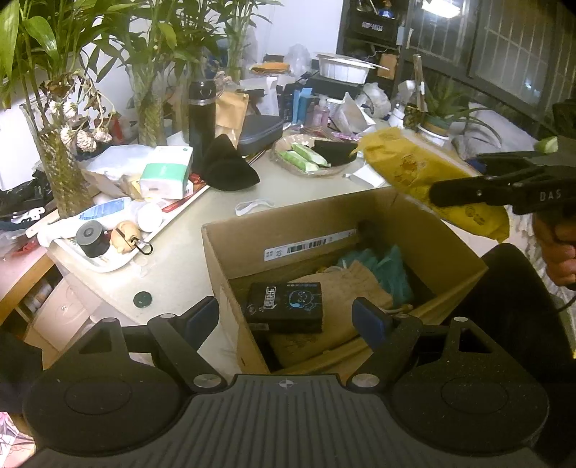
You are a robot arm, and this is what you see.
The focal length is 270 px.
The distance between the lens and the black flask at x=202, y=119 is twenty-one inches.
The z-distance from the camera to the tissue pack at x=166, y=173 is nineteen inches.
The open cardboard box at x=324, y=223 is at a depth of twelve inches.
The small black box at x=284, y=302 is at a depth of ten inches.
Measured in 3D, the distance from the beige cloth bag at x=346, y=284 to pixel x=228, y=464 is eleven inches.
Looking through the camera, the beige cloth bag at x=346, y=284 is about twelve inches away.
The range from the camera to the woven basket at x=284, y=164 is twenty-eight inches.
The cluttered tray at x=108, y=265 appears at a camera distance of sixteen inches.
